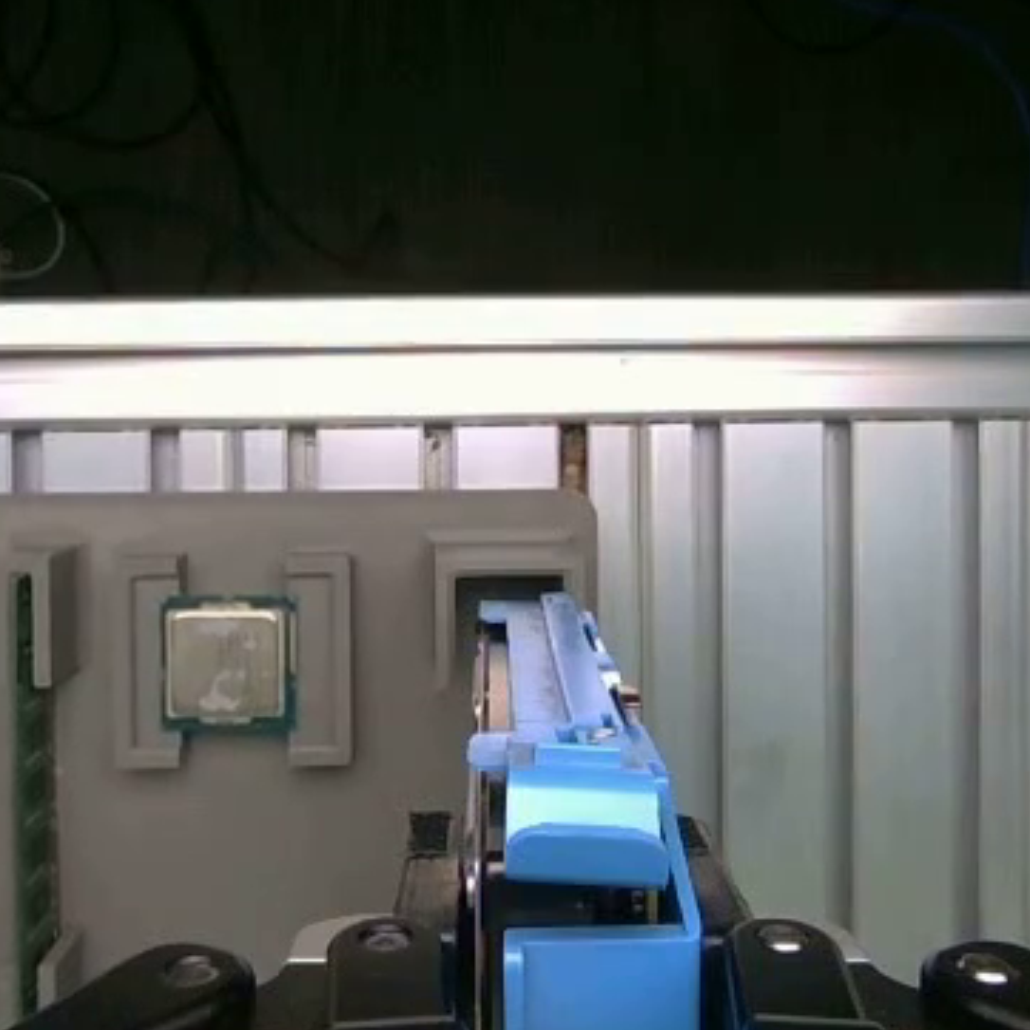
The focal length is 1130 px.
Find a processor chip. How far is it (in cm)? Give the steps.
Location: (226, 641)
Edge pixels: (227, 598), (227, 726)
Size in pixels = 726 - 598 = 128 px
True size: about 3.5 cm
Depth = focal length * true size / size in pixels = 1130 * 3.5 / 128 = 30.9 cm
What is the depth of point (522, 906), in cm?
11.9
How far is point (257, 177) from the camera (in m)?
1.144
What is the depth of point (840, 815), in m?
0.339
